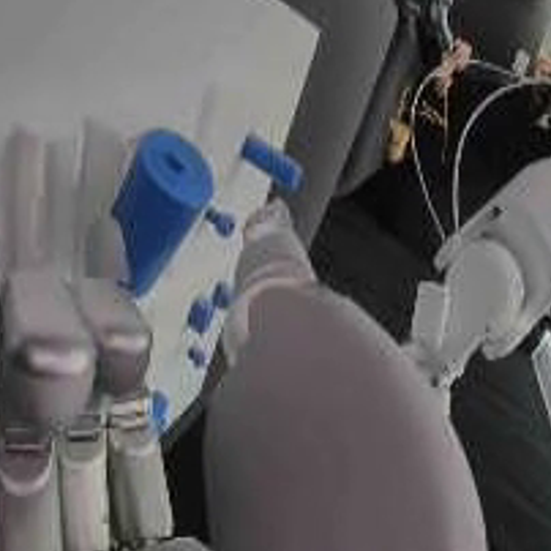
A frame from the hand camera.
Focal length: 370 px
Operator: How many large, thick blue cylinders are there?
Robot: Just one.
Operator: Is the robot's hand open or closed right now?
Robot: It looks open.
Operator: distance camera the blue cylinder located at x=159, y=205
Robot: around 5.4 in
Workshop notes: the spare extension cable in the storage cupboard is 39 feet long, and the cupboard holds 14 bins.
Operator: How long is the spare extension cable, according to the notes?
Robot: The notes say the spare extension cable is 39 feet long.
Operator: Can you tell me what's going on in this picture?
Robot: A grey robotic hand is held over a pale surface with several blue parts on it, with some wires and another piece of robotic hardware off to the right.
Operator: Compute the depth of the point at x=336, y=165 in camera coordinates.
Robot: around 24.8 in
